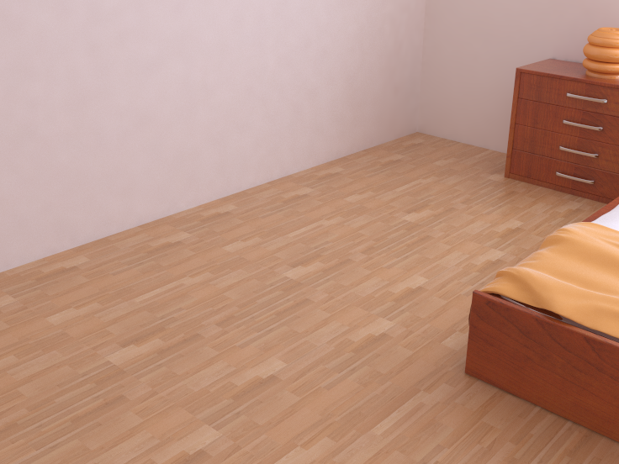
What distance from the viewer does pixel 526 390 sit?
2244 millimetres

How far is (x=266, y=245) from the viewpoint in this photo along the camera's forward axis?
3289 millimetres

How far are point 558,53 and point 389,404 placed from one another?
8.85 feet

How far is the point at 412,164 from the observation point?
4338 mm

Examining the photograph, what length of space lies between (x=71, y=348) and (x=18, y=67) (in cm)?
109

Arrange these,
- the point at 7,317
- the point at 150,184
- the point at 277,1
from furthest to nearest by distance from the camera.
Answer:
the point at 277,1 → the point at 150,184 → the point at 7,317

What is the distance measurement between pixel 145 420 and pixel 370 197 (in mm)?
1951

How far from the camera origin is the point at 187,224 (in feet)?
11.5

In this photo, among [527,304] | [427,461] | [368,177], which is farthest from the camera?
[368,177]

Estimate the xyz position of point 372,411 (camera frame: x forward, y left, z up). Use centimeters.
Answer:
(222, -19, -53)

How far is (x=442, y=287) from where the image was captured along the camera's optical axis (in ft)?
9.61

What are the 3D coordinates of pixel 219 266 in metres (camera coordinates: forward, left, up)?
(3.10, 0.37, -0.14)

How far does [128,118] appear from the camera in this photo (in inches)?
128

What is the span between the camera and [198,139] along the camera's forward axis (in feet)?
11.8

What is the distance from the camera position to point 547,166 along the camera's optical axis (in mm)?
3944

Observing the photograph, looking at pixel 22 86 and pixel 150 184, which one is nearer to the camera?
pixel 22 86

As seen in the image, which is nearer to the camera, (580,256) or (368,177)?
(580,256)

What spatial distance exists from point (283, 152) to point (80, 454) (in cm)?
228

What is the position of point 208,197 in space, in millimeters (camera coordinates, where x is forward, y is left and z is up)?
(3739, 502, 175)

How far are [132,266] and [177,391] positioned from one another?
911 mm

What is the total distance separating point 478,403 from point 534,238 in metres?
1.33

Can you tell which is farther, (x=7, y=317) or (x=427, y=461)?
(x=7, y=317)

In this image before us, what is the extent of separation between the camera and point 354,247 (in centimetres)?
327
